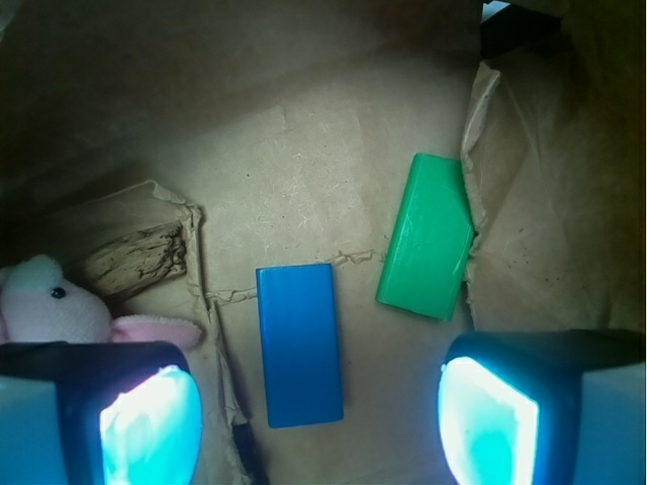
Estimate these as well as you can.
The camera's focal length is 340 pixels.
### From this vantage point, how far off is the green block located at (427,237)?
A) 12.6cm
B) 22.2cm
A

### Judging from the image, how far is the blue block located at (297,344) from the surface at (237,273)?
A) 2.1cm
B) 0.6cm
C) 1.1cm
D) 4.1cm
D

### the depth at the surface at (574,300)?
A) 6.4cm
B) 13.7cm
B

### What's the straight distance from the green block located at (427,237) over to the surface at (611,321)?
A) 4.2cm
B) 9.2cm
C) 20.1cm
B

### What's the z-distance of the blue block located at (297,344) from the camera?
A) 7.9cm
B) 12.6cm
B

